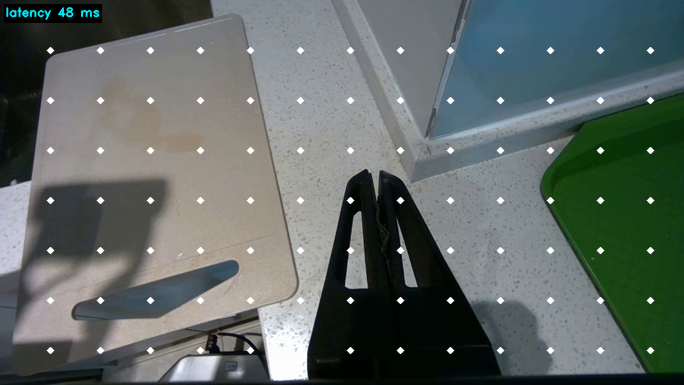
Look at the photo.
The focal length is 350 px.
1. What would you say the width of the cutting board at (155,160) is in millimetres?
About 273 mm
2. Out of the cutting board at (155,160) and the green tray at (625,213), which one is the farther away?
The cutting board
